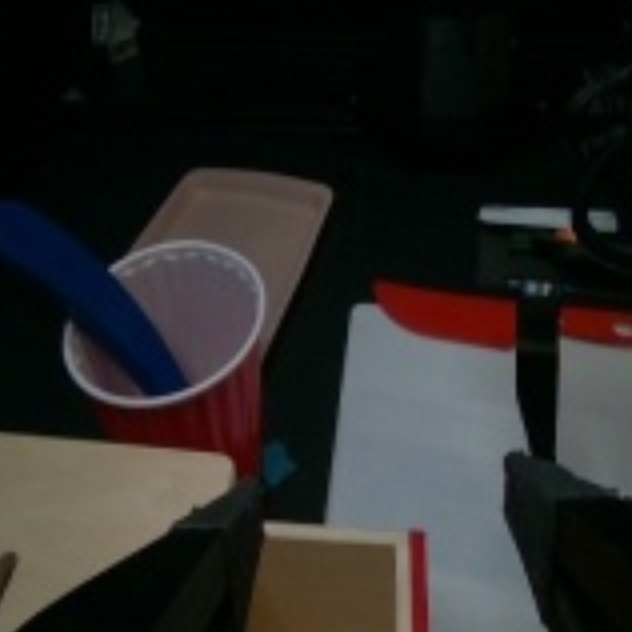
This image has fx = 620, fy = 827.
**Question:** Estimate depth: the wooden box at x=26, y=562. Spell it out.
**Answer:** twenty-one centimetres

**Question:** Report the depth value at the red cup at x=166, y=314. Spell it out.
**Answer:** thirty-four centimetres

**Question:** Of the spot at pixel x=194, y=170 and the blue knife at x=70, y=274, which lies nearer to the camera?
**Answer:** the blue knife at x=70, y=274

**Question:** What's farther from the viewpoint: the spot at pixel x=58, y=218 or the spot at pixel x=402, y=390?
**Answer:** the spot at pixel x=58, y=218

**Question:** Give me the range from the camera to the spot at pixel x=206, y=354. Spell it out.
**Answer:** thirty-five centimetres

